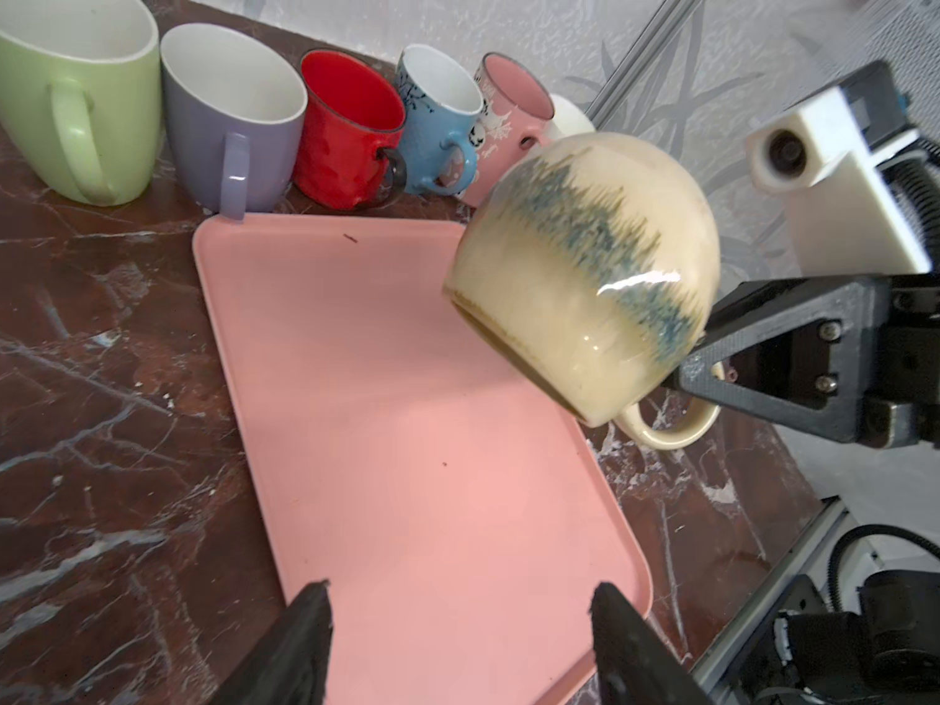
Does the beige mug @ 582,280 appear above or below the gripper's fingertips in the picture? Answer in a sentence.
In the picture, the beige mug @ 582,280 is above the gripper's fingertips.
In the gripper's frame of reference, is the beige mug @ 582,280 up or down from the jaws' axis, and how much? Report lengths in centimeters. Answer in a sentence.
The up/down offset of the beige mug @ 582,280 from the tool axis, in the end effector's frame, is 5.1 centimeters up.
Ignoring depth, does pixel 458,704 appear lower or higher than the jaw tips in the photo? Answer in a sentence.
In the photo, pixel 458,704 appears lower than the jaw tips.
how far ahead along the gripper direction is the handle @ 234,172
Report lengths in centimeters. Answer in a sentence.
The along-axis distance from the fingertips to the handle @ 234,172 works out to 22.7 centimeters.
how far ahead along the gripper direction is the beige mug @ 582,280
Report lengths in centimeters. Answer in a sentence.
The along-axis distance from the fingertips to the beige mug @ 582,280 works out to 7.3 centimeters.
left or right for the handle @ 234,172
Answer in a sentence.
Relative to the gripper, the handle @ 234,172 is on the left.
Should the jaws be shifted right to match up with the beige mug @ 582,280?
Yes.
